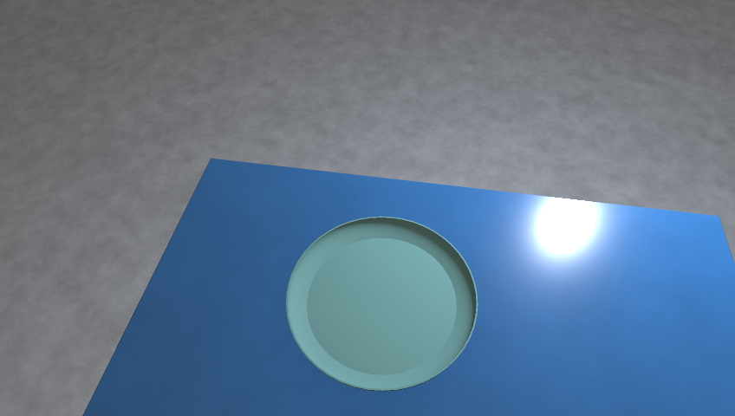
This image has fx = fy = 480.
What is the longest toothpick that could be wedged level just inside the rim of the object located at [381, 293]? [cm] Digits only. 17.4
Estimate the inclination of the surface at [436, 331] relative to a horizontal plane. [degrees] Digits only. 0
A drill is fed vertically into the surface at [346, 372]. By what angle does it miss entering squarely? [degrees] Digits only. 24
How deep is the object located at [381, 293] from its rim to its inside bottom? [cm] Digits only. 1.4
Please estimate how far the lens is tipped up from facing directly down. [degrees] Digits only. 37
